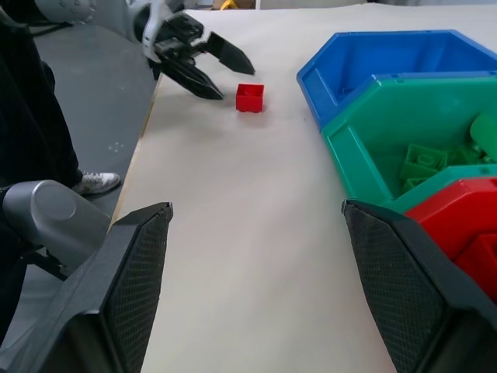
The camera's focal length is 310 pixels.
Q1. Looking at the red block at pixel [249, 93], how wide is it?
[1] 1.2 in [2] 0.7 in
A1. 1

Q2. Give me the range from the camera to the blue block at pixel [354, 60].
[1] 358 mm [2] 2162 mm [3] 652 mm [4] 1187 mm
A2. 1

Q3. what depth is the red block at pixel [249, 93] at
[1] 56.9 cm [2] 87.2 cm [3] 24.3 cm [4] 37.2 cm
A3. 4

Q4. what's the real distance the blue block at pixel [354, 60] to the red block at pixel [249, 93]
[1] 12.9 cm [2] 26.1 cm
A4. 1

